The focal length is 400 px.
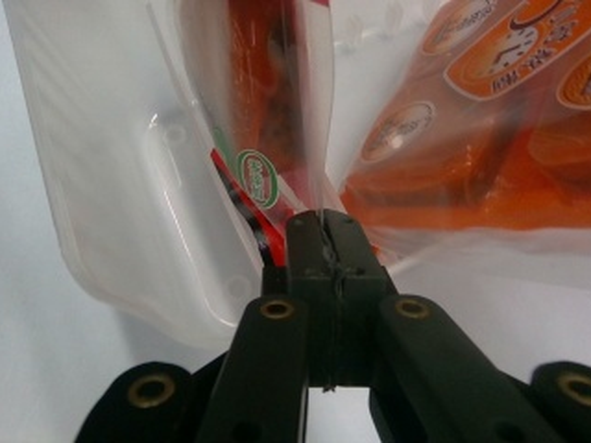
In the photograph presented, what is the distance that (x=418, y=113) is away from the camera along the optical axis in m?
0.162

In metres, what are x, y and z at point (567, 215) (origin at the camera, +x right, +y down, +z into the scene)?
(0.072, -0.002, 0.108)

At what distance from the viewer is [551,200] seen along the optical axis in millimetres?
111

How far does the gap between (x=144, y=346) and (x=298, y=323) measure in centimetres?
12.1

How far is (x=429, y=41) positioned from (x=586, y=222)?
0.430ft

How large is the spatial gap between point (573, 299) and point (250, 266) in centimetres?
14.1

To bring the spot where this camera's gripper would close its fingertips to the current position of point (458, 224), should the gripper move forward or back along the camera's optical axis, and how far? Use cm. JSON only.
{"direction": "forward", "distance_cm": 2.1}

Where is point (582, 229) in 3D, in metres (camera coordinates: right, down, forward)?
(0.074, 0.002, 0.105)

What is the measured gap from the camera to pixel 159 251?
0.182 meters

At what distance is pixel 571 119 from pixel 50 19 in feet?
0.542

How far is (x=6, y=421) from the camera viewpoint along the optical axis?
0.508 feet

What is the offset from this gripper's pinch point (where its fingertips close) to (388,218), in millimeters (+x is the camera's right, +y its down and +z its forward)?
(31, -10, 44)

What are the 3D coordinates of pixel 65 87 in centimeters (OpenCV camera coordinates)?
(-12.9, -7.5, 21.9)

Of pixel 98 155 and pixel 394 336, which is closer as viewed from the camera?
pixel 394 336

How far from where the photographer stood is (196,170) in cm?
19.7

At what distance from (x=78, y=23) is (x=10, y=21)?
13.3 cm

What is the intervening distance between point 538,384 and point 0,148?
0.245 metres

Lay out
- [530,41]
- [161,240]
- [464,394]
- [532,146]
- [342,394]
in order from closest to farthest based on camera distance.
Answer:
1. [464,394]
2. [532,146]
3. [530,41]
4. [342,394]
5. [161,240]

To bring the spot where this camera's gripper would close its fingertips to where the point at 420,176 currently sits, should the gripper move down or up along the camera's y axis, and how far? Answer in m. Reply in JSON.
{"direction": "up", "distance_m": 0.024}

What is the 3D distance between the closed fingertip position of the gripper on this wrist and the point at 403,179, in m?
0.055

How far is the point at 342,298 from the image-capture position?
7.9cm

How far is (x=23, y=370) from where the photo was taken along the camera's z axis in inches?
6.39

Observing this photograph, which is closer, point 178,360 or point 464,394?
point 464,394

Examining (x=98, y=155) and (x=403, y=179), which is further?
(x=98, y=155)

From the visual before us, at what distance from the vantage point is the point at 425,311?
2.87 inches

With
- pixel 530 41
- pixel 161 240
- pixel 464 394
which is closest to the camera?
pixel 464 394

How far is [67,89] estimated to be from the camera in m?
0.218
